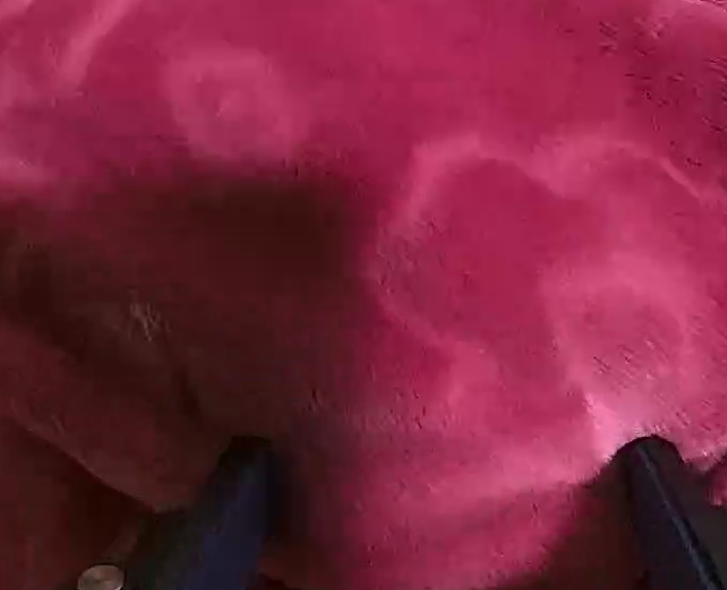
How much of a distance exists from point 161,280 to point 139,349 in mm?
13

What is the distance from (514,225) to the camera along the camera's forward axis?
0.105 metres

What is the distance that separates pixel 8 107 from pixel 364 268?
0.313 feet

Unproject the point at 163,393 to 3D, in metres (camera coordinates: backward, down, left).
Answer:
(-0.116, 0.018, 0.037)

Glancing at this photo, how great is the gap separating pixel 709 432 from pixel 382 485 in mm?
55

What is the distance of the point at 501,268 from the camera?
0.103 meters

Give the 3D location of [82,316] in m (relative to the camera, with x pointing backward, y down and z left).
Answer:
(-0.118, 0.004, 0.054)

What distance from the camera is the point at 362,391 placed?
3.99 inches

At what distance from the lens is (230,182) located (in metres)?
0.113

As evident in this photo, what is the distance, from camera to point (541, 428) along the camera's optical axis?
100 millimetres

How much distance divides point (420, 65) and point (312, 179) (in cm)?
2.9

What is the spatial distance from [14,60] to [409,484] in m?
0.129

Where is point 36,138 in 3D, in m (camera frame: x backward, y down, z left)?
(-0.127, -0.032, 0.071)

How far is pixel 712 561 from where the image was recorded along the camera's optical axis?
7.1 centimetres

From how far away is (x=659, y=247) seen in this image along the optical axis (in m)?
0.104

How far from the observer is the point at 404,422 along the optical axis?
0.100m

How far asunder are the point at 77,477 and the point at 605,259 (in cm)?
11.2

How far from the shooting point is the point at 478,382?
10.0 cm
